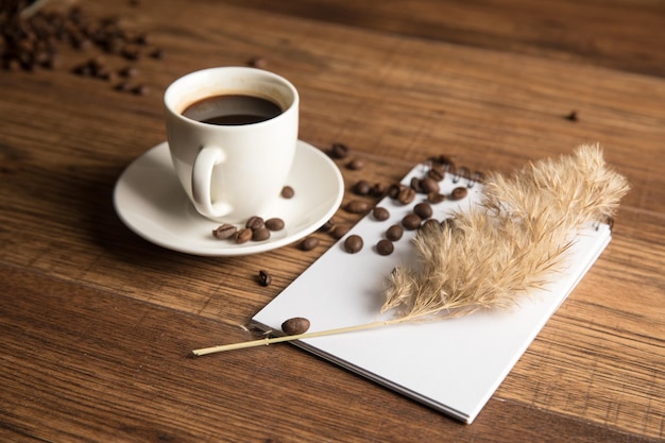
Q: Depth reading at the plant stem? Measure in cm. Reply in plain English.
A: About 58.6 cm.
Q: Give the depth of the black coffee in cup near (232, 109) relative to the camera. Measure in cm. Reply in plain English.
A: About 66.8 cm.
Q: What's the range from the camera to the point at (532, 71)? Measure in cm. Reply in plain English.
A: Maybe 84.8 cm.
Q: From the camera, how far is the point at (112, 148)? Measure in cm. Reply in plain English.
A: Approximately 74.6 cm.
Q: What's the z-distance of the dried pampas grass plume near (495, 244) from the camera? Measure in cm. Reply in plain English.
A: The camera is 59.3 cm from the dried pampas grass plume near (495, 244).
